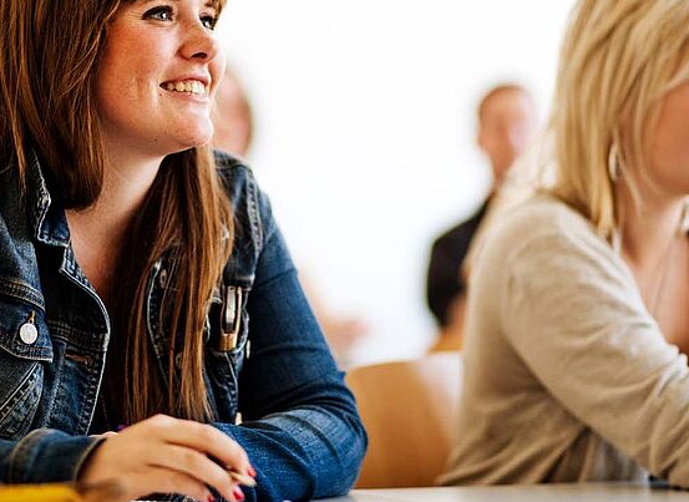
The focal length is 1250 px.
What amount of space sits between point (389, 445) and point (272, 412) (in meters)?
0.34

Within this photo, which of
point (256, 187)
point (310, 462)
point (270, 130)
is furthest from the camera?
point (270, 130)

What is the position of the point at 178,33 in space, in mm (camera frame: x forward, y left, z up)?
(1505, 201, 265)

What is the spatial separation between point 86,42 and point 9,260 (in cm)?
28

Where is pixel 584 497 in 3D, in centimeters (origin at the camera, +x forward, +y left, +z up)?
(154, -29, -30)

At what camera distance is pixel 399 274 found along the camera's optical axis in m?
4.39

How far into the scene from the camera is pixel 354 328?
14.0 feet

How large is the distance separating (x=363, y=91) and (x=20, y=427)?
10.4 ft

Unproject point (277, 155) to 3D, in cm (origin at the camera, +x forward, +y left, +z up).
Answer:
(417, 23, 32)

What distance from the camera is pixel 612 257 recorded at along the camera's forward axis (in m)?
1.87

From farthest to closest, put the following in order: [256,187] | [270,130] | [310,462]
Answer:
1. [270,130]
2. [256,187]
3. [310,462]

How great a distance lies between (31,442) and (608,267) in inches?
39.5

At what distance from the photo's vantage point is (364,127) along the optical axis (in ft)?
14.4

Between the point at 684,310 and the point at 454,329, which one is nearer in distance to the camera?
the point at 684,310

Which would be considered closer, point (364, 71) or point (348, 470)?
point (348, 470)

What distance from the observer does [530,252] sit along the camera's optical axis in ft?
6.12

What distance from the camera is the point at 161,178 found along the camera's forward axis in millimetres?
1626

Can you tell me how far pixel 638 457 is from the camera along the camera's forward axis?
1.73 metres

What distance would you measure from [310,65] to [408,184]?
563mm

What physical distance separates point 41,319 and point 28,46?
332mm

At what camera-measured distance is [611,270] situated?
183cm

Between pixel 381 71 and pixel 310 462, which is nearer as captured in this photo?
pixel 310 462

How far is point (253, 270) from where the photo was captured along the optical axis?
164cm
